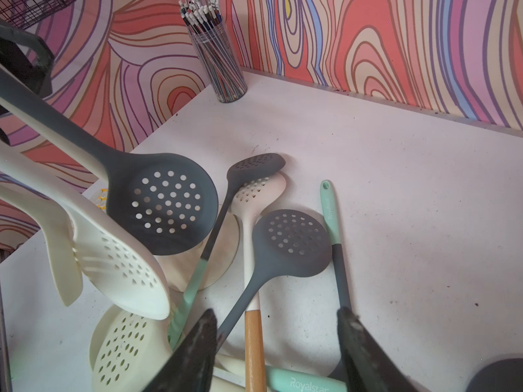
the grey slotted turner at pixel (162,198) from gripper fingertips: 19.2 cm
